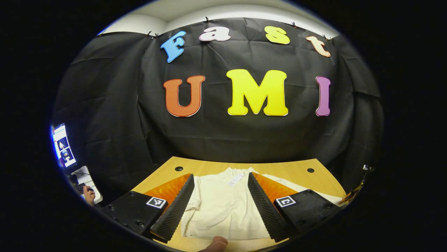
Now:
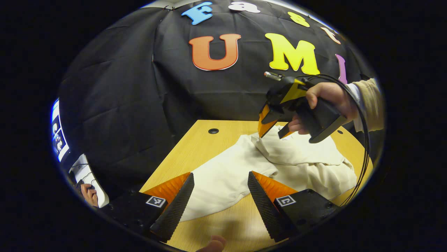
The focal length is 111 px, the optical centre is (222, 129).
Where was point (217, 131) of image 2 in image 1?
[182, 169]
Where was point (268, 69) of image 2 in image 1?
[227, 116]
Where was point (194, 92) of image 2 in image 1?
[168, 134]
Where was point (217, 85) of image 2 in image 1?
[184, 130]
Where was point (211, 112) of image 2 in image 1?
[182, 152]
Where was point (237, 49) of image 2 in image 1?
[200, 94]
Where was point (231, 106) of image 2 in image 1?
[196, 148]
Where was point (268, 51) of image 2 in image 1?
[228, 95]
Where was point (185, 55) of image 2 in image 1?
[160, 99]
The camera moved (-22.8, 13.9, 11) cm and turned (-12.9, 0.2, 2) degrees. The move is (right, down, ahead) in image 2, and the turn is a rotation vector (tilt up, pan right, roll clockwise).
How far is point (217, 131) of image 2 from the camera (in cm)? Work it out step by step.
In image 1: (182, 169)
Lens distortion: too large to triangulate
Depth by eye ≈ 57.7 cm
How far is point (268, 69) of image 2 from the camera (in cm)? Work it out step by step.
In image 1: (227, 116)
Lens distortion: too large to triangulate
Depth by eye ≈ 48.8 cm
